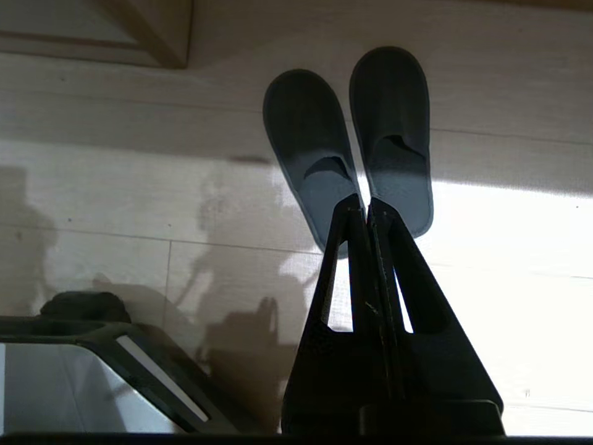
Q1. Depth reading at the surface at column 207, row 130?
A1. 59.0 centimetres

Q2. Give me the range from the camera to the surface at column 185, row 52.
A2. 57.4 centimetres

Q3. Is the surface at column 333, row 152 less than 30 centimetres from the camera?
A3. nope

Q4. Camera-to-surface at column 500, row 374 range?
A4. 54.6 centimetres

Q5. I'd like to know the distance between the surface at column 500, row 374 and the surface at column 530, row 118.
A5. 37.1 centimetres

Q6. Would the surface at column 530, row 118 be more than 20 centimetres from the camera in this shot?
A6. yep

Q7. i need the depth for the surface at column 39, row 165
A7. 61.5 centimetres

